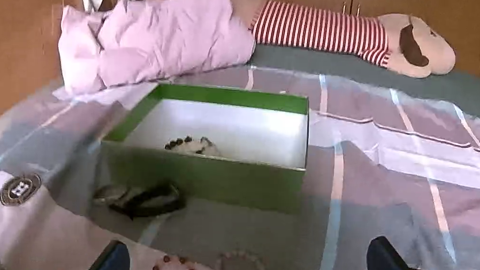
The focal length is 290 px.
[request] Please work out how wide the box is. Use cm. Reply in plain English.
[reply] Probably around 30cm.
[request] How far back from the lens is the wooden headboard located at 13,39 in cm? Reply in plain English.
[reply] I'd estimate 49cm.
